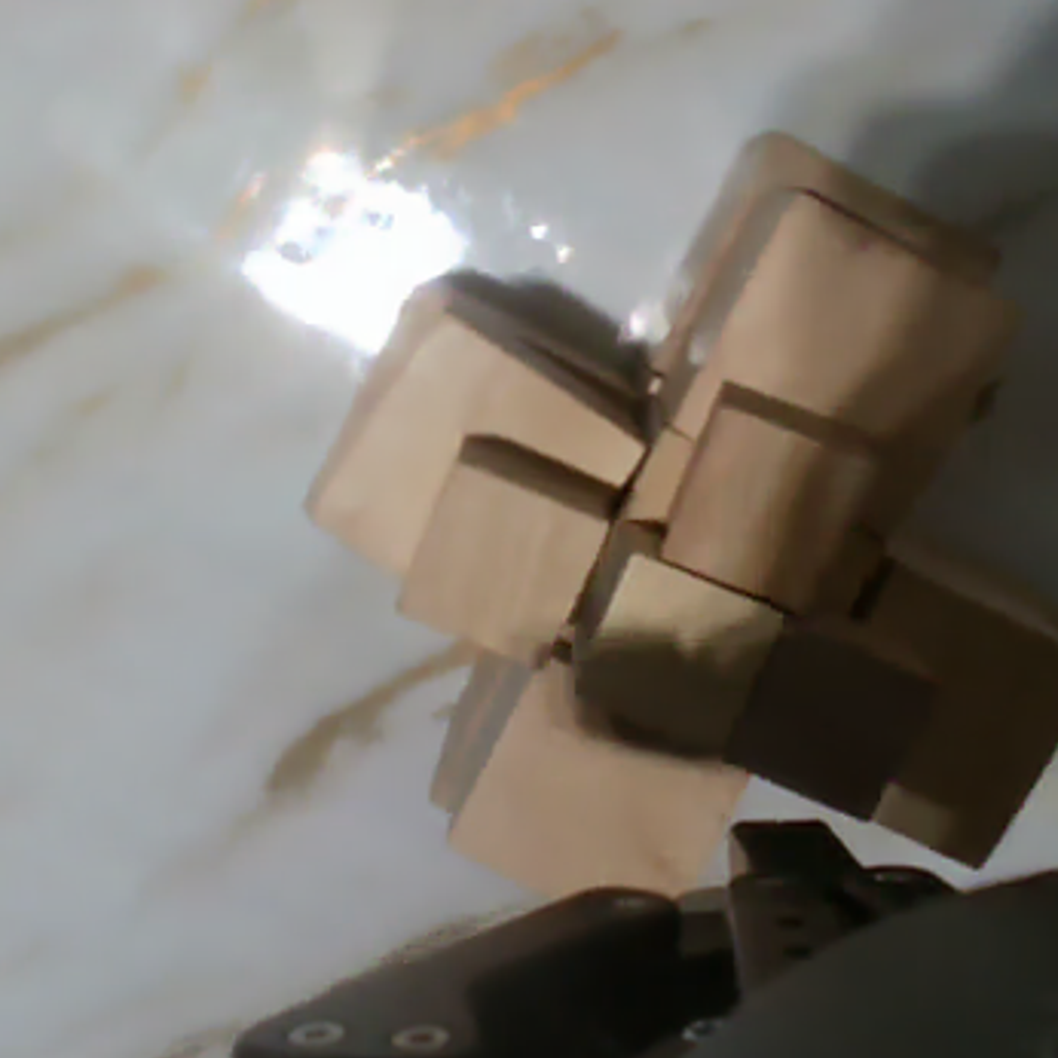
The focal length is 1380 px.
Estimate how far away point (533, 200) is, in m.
0.362
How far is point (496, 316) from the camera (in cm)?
32.4
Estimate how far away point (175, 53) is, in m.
0.355
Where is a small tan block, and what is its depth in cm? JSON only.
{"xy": [521, 515], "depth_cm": 24.8}
